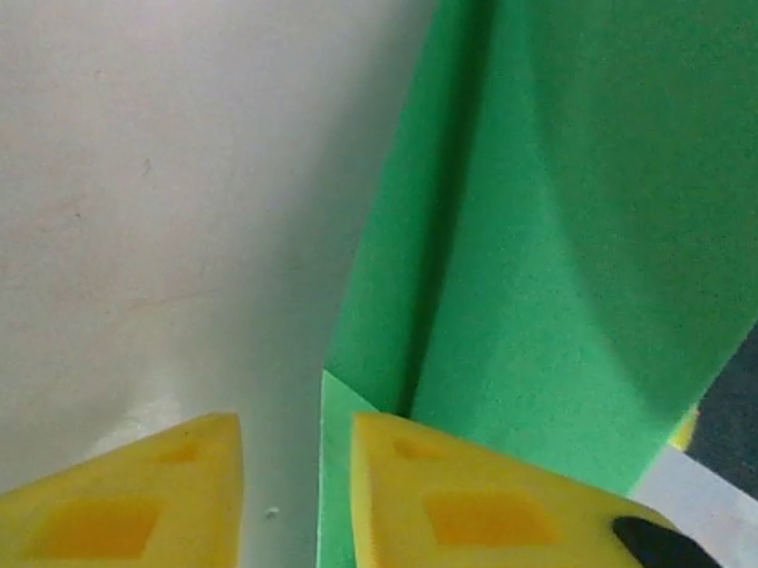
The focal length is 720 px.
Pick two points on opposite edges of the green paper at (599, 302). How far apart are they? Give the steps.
True span ~ 6.0 cm
Opposite edges: (368, 224), (734, 348)
Span in pixels = sqrt((734 - 368)**2 + (348 - 224)**2) = 386 px
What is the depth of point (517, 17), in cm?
12.8
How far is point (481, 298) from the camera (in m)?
0.13
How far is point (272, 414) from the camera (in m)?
0.12
